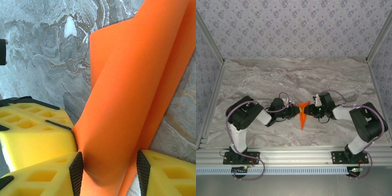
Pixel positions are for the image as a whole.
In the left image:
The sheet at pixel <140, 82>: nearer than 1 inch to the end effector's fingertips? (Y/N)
N.
